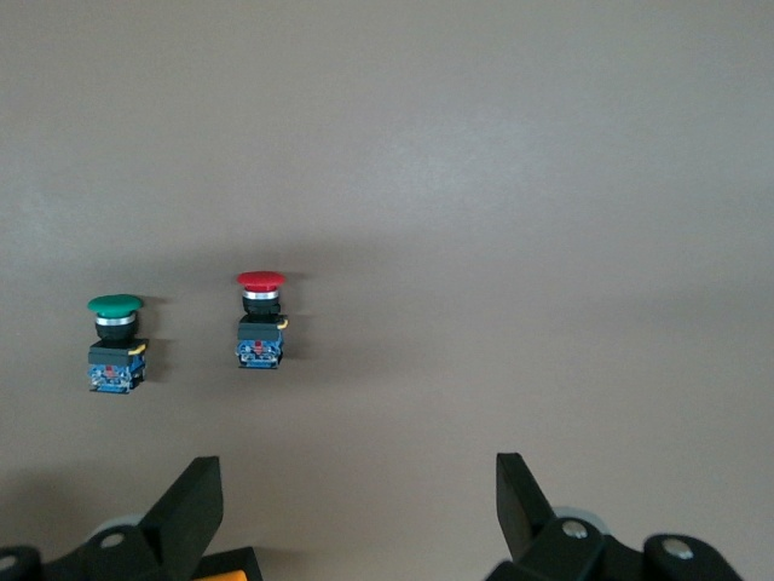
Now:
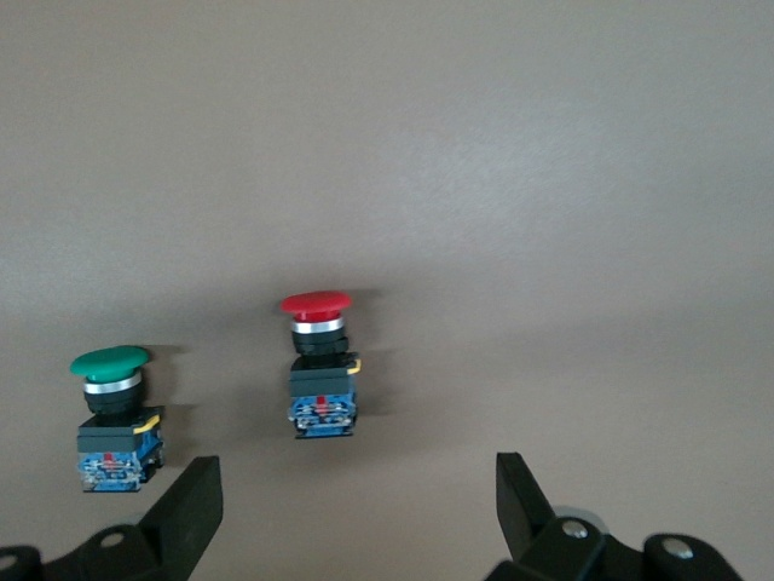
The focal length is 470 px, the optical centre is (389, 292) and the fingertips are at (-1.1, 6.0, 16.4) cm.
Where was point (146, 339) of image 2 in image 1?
[140, 291]
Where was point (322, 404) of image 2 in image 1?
[258, 346]
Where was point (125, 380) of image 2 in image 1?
[124, 318]
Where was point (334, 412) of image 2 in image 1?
[266, 352]
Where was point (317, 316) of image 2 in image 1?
[260, 288]
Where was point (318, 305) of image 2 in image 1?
[261, 281]
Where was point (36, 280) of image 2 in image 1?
[62, 241]
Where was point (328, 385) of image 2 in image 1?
[264, 334]
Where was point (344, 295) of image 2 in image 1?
[281, 276]
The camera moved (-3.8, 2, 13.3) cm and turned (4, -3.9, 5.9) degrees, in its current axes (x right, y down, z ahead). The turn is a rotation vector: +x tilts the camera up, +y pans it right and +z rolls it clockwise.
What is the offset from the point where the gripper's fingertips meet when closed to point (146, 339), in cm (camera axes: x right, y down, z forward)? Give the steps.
Match in image 1: (140, 291)
Lens distortion: small
Corrected for the turn = (140, 291) rotated by (-4, 3.9, -5.9) degrees = (181, 347)
Disparity in x = 181 - 146 = 35 px
Pixels from centre = 181 - 389 = -208 px
Depth = (focal length * move right - pixels from centre * move ahead) / disparity = (470 * (-3.8) - (-208) * 13.3) / 35 = (-1786 - (-2766.4)) / 35 = 980.4 / 35 = 28.0 cm
Right of the camera = (x - centre x) * depth / focal length = (146 - 389) * 28.0 / 470 = -14.5 cm
Down from the camera = (y - centre y) * depth / focal length = (339 - 292) * 28.0 / 470 = 2.8 cm
From the fingertips = (right, down, depth) - fingertips = (-14.5, 2.8, 28.0) - (-1.1, 6.0, 16.4) = (-13.4, -3.2, 11.6) cm
If I closed now, would that point be between the fingertips? no
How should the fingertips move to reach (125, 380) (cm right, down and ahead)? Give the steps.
Match in image 1: (124, 318)
Lens distortion: small
Corrected for the turn = (124, 318) rotated by (-4, 3.9, -5.9) degrees = (168, 374)
Disparity in x = 168 - 125 = 43 px
Pixels from centre = 168 - 389 = -221 px
Depth = (focal length * move right - pixels from centre * move ahead) / disparity = (470 * (-3.8) - (-221) * 13.3) / 43 = (-1786 - (-2939.3)) / 43 = 1153.3 / 43 = 26.8 cm
Right of the camera ≈ -15.3 cm
Down from the camera ≈ 5.1 cm
From the fingertips = (right, down, depth) - fingertips = (-15.3, 5.1, 26.8) - (-1.1, 6.0, 16.4) = (-14.2, -0.9, 10.4) cm
If I closed now, would that point be between the fingertips? no
